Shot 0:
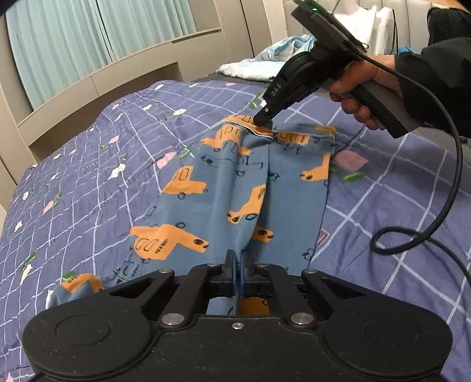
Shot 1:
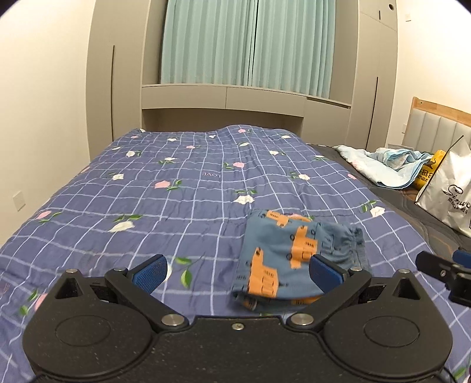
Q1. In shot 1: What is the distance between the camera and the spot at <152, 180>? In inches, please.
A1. 23.3

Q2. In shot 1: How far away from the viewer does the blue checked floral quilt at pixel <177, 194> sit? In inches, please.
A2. 20.6

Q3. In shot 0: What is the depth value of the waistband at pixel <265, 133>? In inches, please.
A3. 11.7

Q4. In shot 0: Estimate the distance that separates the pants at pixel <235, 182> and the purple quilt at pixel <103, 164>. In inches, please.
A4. 15.5

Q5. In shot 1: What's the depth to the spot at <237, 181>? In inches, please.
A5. 24.8

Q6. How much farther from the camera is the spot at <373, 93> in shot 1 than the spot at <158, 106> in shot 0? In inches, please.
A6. 37.6

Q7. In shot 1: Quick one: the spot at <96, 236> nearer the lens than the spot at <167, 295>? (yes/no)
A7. no

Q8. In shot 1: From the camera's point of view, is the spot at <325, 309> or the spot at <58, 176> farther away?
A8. spot at <58, 176>

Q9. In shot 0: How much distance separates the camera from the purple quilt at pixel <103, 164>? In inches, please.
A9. 18.0

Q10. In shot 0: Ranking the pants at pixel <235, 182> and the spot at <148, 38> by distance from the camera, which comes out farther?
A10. spot at <148, 38>

